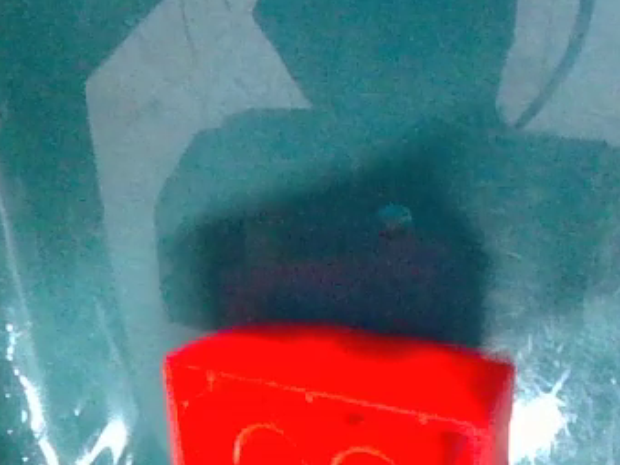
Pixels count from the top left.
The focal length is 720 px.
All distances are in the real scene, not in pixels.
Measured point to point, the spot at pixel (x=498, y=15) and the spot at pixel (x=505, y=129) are 1.6 cm apart.
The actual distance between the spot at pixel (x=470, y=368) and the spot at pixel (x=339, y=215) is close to 3.1 cm.
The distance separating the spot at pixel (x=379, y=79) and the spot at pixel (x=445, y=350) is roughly 4.3 cm.
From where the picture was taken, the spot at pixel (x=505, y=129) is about 10.6 cm away.
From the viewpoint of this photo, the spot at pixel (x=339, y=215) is 11.4 cm away.
